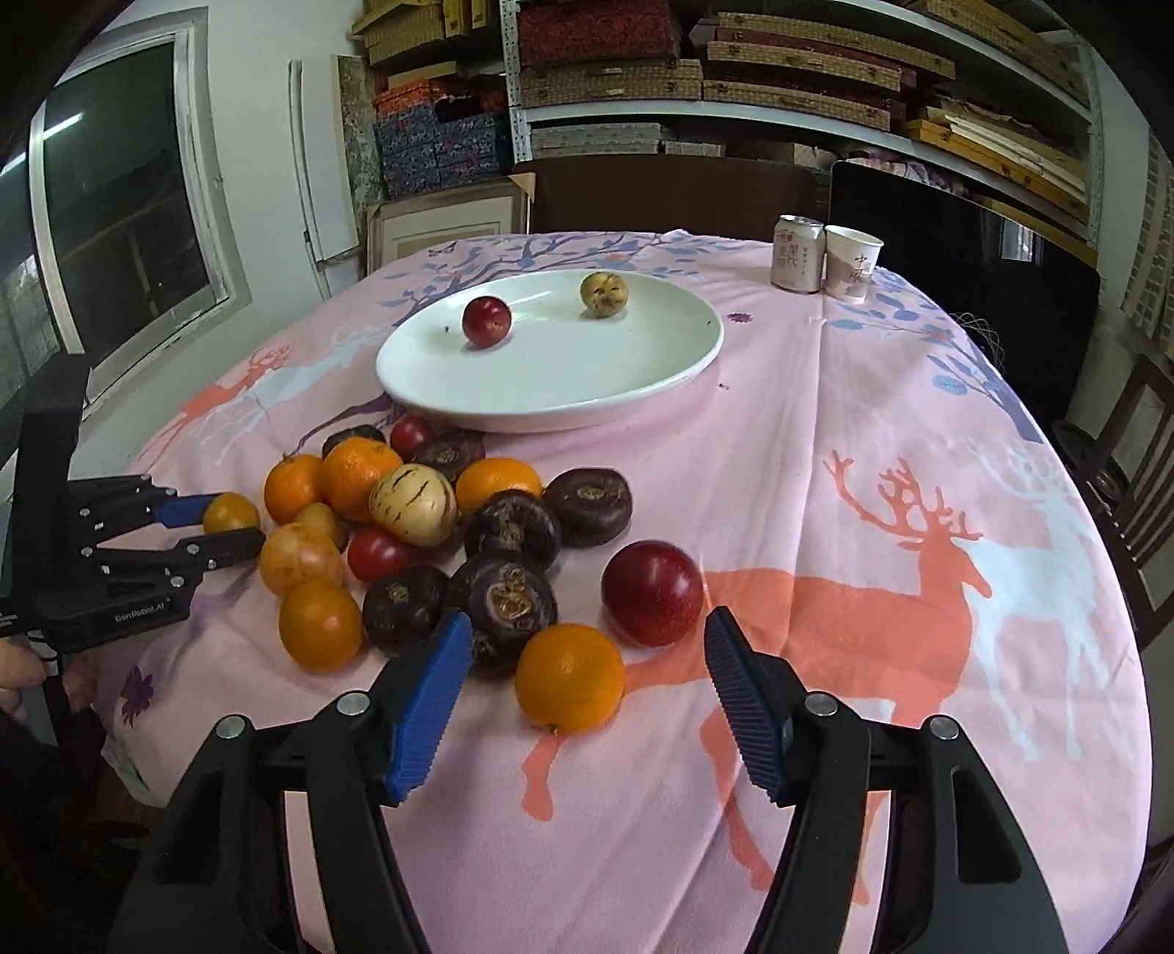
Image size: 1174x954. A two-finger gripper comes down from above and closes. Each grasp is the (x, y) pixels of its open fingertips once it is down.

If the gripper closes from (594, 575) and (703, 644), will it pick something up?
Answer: Yes

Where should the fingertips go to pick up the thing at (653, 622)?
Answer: [[572, 594], [726, 611]]

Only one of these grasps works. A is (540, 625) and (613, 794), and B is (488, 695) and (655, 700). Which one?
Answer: B

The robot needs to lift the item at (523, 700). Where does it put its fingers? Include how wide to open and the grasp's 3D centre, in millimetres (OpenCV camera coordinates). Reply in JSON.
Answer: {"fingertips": [[488, 701], [653, 672]], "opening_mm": 58, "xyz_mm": [-7, 64, 144]}

